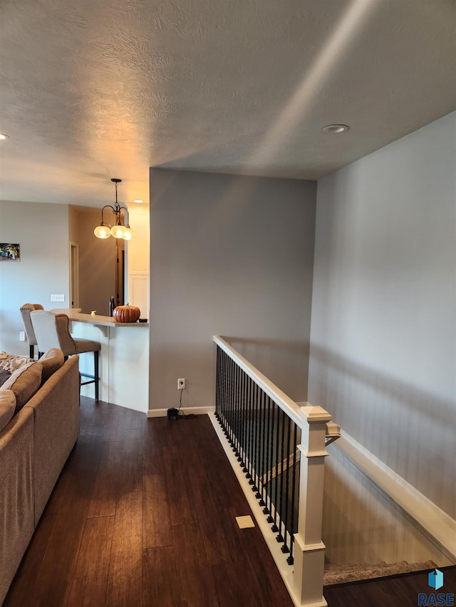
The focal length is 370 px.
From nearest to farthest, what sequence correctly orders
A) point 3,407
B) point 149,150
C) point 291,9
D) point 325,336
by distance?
1. point 291,9
2. point 3,407
3. point 149,150
4. point 325,336

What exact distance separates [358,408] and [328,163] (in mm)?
2230

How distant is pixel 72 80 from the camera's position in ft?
6.41

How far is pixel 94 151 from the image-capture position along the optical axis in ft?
10.3

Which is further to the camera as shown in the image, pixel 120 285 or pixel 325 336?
pixel 120 285

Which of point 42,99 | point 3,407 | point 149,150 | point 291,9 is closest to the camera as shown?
point 291,9

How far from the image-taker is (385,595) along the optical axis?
181 centimetres

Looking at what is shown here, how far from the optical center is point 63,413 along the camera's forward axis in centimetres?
269

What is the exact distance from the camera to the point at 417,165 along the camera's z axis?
2574 mm

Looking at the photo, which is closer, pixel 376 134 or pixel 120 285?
pixel 376 134

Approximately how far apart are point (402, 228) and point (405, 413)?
135 centimetres

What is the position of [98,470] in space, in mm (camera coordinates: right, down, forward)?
(-984, 1268, 2801)

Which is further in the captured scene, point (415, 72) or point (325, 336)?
point (325, 336)

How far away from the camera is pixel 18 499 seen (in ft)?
6.00

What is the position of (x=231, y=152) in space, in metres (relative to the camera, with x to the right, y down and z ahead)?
(0.03, -1.27, 3.11)

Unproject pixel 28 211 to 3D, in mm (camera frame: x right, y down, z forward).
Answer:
(-3168, -1457, 5836)

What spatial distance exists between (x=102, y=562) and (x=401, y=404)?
2164 millimetres

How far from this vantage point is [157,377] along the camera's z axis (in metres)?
3.81

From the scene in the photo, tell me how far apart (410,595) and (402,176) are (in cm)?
258

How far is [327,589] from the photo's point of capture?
1836 mm

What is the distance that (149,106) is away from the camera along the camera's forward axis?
2.25 m

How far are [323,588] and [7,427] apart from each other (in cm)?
175

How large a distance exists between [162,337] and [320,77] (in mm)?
2686
